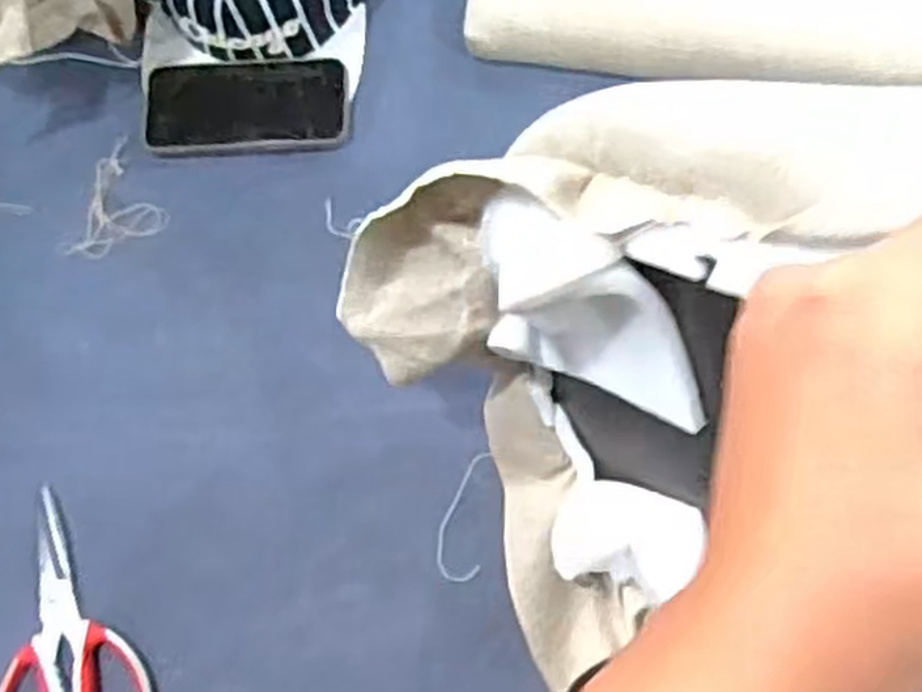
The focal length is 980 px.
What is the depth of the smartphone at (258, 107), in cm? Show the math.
Edges: (145, 112), (349, 103)
Actual size across the line of sight: about 16.8 cm
Size in pixels = sqrt((349 - 145)^2 + (112 - 103)^2) = 204 px
Depth = focal length * actual size / size in pixels = 980 * 16.8 / 204 = 80.7 cm
